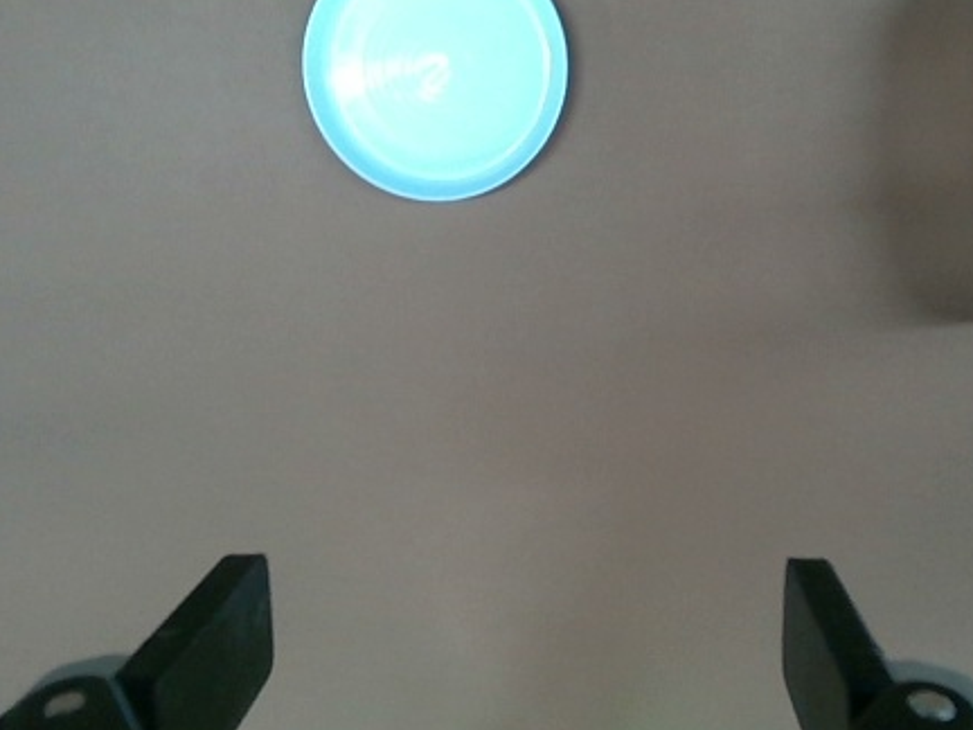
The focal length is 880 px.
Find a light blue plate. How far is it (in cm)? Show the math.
Position in the image: (435, 55)
Endpoints: (305, 64), (566, 64)
Size in the image = 566 − 305 = 261 px
Physical size ≈ 18.3 cm
Distance from the camera = focal length × physical size / size in the image = 880 × 18.3 / 261 = 61.7 cm
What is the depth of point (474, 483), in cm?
67.7
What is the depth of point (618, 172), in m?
0.635
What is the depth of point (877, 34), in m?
0.616
